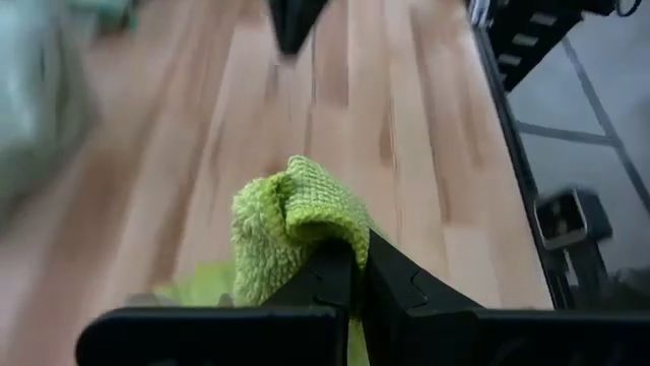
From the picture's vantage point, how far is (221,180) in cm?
27.8

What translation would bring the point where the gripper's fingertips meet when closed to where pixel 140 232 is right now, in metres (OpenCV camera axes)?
(-0.150, 0.016, 0.135)

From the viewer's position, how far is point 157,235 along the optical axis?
246mm

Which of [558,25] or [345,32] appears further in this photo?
[558,25]

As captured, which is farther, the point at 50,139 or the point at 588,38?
the point at 588,38

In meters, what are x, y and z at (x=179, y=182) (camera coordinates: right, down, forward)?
(-0.122, -0.003, 0.270)

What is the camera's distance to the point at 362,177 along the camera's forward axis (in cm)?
30.9

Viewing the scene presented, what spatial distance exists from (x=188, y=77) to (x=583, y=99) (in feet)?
8.12

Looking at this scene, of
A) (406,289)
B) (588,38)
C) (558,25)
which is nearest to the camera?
(406,289)

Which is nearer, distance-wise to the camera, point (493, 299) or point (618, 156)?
point (493, 299)

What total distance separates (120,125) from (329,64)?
220 millimetres

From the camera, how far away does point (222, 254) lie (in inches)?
9.82

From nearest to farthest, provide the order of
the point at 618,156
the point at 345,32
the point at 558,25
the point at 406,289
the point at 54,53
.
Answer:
the point at 406,289 < the point at 54,53 < the point at 345,32 < the point at 558,25 < the point at 618,156

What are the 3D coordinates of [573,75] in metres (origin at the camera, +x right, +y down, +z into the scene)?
(1.614, -0.722, 2.134)

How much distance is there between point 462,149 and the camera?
352 mm

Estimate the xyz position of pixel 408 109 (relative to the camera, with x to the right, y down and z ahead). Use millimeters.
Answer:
(90, -85, 364)

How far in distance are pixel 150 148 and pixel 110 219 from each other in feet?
0.22

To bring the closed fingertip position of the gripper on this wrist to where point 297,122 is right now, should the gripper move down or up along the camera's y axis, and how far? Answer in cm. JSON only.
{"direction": "up", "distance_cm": 8.1}

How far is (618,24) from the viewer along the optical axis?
8.489 feet

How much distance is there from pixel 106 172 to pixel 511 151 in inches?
15.65

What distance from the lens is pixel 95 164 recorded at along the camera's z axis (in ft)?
0.86

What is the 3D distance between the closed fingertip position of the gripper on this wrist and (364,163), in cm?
21.3

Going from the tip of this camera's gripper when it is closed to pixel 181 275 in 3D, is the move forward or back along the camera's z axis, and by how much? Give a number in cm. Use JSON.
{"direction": "forward", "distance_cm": 12.7}

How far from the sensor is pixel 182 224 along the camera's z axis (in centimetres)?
25.4

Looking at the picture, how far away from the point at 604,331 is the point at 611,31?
3519 mm

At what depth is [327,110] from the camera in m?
0.34

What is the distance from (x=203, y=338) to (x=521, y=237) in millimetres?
345
